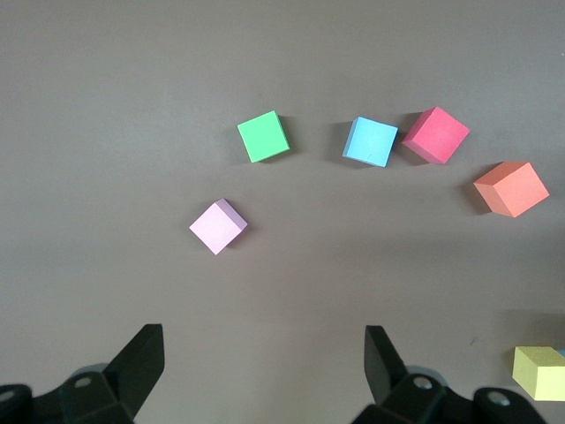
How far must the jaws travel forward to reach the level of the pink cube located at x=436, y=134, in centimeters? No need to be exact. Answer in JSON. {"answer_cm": 35}
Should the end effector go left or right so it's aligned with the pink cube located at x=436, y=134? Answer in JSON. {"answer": "right"}
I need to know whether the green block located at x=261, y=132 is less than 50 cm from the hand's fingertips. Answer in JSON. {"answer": true}
